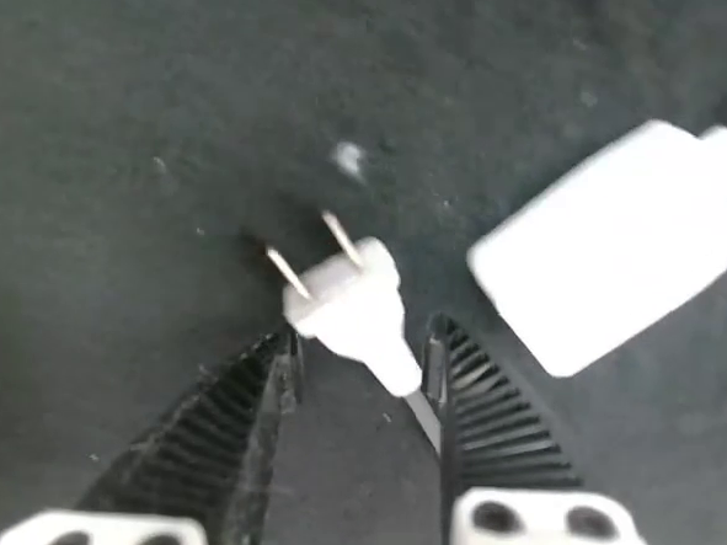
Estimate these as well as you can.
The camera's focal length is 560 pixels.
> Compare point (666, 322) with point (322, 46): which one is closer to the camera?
point (322, 46)
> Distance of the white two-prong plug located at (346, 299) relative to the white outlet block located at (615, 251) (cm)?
5.5 cm
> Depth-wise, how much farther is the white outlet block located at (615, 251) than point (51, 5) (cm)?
3.0 cm
